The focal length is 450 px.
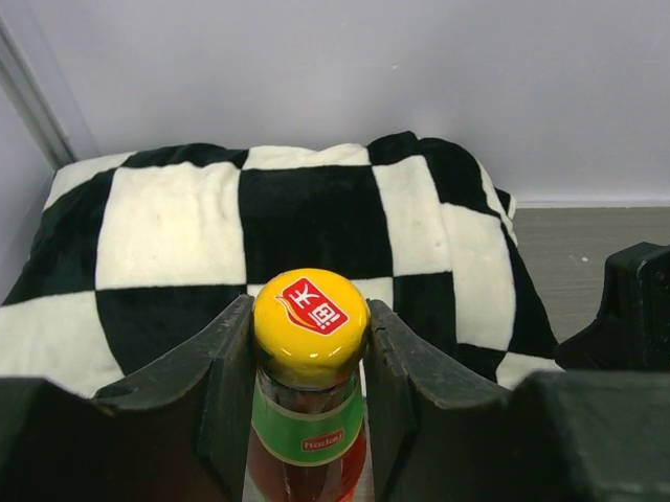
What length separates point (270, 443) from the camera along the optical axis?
0.469ft

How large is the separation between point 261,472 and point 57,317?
0.39 meters

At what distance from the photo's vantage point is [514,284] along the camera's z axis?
1.578 feet

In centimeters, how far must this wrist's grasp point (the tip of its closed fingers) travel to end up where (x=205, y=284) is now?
31.4

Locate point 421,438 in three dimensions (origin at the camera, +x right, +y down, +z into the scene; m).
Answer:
(0.013, 0.027, 0.066)

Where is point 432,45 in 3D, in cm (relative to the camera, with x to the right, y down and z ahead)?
(12.2, -25.6, 56.8)

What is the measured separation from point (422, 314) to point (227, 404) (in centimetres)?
37.7

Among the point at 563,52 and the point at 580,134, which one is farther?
the point at 580,134

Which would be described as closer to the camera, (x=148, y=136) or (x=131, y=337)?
(x=131, y=337)

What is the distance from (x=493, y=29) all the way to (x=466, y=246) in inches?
11.03

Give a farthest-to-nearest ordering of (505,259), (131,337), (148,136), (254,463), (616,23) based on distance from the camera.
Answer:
(148,136), (616,23), (505,259), (131,337), (254,463)

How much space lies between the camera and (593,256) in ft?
2.27

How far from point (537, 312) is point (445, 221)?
13.8 centimetres

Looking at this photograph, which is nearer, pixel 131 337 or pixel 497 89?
pixel 131 337

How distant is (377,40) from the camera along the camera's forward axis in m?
0.56

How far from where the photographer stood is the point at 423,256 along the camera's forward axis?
45.6 centimetres

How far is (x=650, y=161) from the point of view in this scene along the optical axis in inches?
28.27

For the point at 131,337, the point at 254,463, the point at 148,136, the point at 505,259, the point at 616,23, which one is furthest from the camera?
the point at 148,136

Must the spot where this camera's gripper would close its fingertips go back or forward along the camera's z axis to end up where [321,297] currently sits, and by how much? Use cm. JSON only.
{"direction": "back", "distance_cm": 2.4}

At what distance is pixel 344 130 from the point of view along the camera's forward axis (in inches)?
25.96

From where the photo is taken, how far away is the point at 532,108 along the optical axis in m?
0.64

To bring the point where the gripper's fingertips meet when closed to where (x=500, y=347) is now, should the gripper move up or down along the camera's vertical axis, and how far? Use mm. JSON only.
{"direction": "down", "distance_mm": 81}

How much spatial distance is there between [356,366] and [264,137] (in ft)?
1.92

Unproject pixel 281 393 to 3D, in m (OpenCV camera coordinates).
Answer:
(-0.015, 0.041, 0.129)

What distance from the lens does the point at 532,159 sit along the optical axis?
2.326 feet

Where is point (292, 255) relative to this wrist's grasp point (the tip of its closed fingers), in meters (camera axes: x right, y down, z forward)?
(-0.033, -0.014, 0.299)

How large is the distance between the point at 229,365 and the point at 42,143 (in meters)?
0.68
